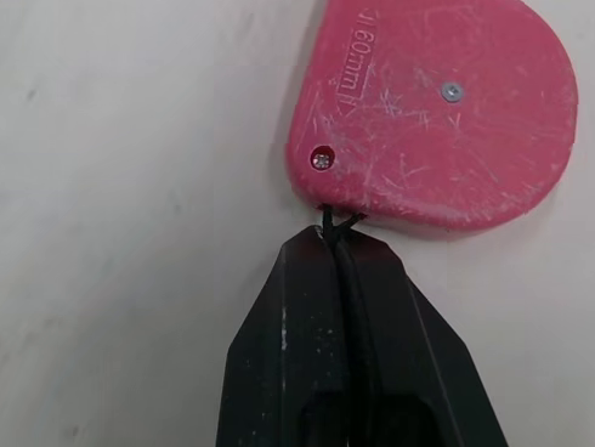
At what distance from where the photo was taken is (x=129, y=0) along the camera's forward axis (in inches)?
4.36

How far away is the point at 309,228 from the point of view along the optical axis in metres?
0.10

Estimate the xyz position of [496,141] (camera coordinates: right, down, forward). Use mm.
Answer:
(40, -17, 95)

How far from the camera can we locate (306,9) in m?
0.11

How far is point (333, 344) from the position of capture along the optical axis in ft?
0.21

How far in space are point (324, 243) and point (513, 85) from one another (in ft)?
0.17

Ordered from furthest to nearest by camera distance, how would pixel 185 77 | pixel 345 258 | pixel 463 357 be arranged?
pixel 185 77 → pixel 345 258 → pixel 463 357

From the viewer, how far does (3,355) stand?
92 mm

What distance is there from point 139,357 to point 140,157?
0.138 ft

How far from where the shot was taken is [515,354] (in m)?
0.10

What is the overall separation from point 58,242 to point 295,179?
51 mm

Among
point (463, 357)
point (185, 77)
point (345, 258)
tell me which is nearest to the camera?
point (463, 357)

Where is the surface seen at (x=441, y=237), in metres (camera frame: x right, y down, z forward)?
(0.030, 0.003, 0.100)

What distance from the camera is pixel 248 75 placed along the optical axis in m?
0.11

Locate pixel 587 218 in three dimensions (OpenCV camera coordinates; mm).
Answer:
(65, -1, 106)

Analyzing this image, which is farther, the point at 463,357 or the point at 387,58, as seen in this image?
the point at 387,58

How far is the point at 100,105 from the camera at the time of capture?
0.10m

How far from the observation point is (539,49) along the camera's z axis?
0.10 m

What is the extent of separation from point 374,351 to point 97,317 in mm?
60

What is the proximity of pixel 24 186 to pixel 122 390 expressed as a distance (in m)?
0.05

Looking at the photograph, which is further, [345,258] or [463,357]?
[345,258]

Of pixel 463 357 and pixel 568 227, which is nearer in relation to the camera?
pixel 463 357

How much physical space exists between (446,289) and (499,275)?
1.2 cm
